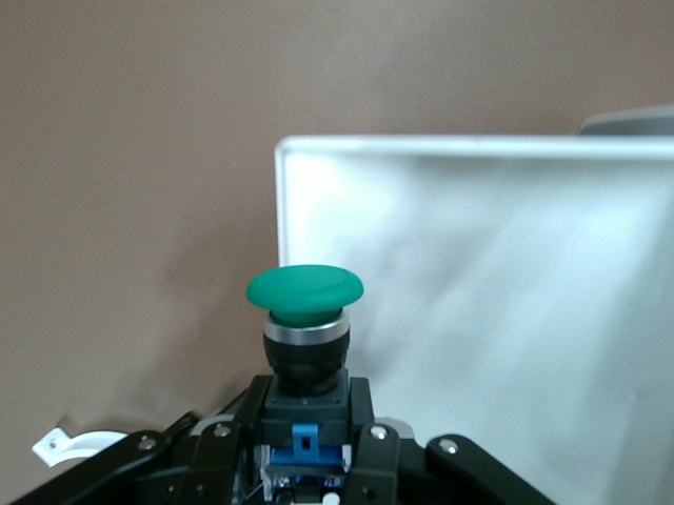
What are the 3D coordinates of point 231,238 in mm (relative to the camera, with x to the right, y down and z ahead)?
(-82, -12, 307)

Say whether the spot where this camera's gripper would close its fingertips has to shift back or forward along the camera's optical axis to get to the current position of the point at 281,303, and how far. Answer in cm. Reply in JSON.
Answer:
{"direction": "back", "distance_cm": 4.1}

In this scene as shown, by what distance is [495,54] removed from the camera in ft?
0.815

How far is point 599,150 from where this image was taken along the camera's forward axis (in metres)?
0.200

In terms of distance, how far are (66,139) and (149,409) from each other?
23.7 cm

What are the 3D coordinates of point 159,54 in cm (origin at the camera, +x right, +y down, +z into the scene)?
(-12.3, -13.7, 27.6)

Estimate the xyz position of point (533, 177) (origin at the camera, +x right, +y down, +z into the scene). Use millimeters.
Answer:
(99, -39, 208)

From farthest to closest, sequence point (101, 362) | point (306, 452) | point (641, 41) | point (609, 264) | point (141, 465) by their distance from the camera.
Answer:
1. point (101, 362)
2. point (641, 41)
3. point (609, 264)
4. point (306, 452)
5. point (141, 465)

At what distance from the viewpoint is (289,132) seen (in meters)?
0.279

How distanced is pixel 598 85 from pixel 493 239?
122 millimetres

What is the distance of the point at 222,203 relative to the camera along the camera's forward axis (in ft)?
0.985

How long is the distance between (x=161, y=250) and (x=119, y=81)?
0.410 ft

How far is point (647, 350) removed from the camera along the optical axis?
229 millimetres

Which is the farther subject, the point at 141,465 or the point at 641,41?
the point at 641,41

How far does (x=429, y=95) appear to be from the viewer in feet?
0.855

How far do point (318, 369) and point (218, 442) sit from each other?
35 millimetres

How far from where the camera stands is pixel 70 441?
1.178 feet

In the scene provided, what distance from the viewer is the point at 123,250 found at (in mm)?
323

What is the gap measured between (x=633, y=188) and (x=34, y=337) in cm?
46.0

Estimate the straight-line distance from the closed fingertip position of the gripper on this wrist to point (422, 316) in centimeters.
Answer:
10.3

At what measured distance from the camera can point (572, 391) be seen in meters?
0.244

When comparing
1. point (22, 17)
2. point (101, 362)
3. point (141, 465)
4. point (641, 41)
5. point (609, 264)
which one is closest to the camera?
point (141, 465)

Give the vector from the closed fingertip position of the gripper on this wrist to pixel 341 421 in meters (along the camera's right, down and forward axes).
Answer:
(0.011, -0.008, -0.038)

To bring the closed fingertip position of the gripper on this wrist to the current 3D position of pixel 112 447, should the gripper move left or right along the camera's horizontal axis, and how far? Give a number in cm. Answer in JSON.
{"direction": "left", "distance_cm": 5.1}

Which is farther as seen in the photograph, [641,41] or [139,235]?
[139,235]

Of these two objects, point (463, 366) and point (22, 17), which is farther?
point (22, 17)

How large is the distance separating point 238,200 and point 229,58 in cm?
9.6
